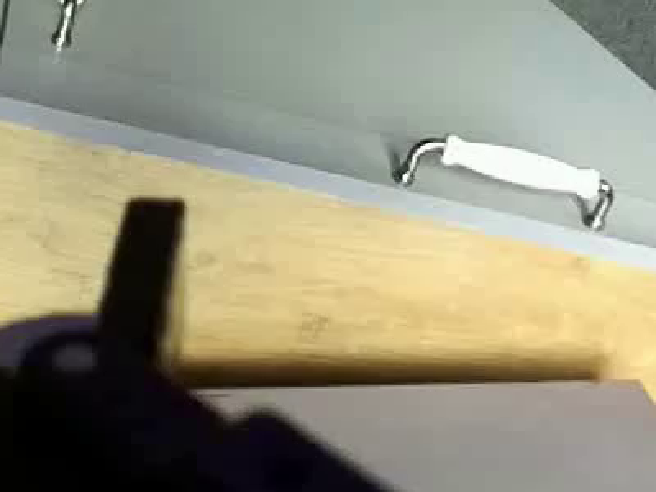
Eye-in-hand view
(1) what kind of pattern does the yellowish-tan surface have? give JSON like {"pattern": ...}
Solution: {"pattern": "wood grain"}
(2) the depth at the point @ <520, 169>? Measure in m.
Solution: Looks like 0.744 metres.
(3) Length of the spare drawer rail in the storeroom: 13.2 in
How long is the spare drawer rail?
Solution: The spare drawer rail is 13.2 in long.
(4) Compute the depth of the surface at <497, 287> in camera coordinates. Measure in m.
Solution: It's 0.691 metres away.
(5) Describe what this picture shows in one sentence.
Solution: A tilted, slightly blurry close-up of a grey panel with a white and chrome handle, a light wood-grain surface beside it, and a dark gripper in the lower left.
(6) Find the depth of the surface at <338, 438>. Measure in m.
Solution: Maybe 0.627 metres.
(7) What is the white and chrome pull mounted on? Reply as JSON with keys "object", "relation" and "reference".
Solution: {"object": "white and chrome pull", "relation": "on", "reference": "grey panel"}
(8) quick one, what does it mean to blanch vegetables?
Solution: Boil briefly, then chill in ice water
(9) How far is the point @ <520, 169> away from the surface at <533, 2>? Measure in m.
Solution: ~0.778 metres
